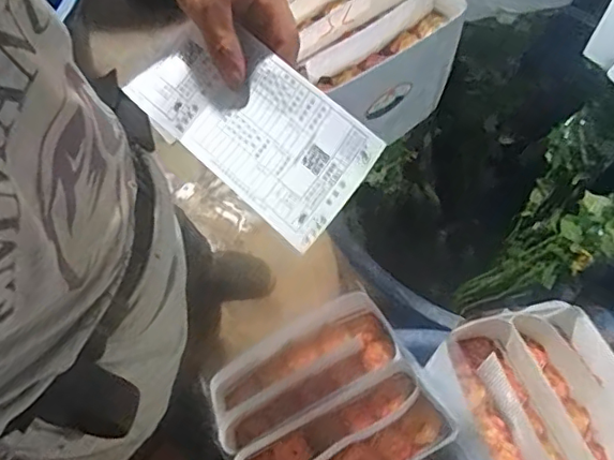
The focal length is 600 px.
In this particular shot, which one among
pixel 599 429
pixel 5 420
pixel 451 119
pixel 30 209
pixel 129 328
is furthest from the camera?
pixel 451 119

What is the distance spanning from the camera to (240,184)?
41.8 centimetres

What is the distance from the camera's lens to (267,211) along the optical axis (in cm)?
41.4

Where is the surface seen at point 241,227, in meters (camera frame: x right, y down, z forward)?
(-0.152, -0.005, 1.374)

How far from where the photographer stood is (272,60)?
0.414 m

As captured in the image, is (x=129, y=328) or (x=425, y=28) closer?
(x=129, y=328)

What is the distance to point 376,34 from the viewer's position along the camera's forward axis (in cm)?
70.7

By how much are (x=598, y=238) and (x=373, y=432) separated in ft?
1.688

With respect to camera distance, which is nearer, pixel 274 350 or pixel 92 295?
pixel 92 295

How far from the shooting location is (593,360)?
67.3cm

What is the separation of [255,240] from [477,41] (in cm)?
63.5

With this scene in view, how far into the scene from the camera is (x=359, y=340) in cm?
68.6

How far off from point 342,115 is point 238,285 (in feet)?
3.207

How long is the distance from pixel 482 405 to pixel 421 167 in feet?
1.696

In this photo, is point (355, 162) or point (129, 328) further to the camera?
point (129, 328)

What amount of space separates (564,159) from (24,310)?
993 mm

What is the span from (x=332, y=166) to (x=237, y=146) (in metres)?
0.073

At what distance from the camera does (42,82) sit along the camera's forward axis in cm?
30.3

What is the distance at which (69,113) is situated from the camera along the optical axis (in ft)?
1.084

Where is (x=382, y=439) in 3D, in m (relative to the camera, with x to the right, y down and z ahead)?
(0.080, 0.223, 0.645)

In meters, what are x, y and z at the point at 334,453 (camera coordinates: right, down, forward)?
(0.029, 0.237, 0.638)

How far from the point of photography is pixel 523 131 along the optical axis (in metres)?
1.142

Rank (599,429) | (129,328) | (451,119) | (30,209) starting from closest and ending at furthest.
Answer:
1. (30,209)
2. (129,328)
3. (599,429)
4. (451,119)
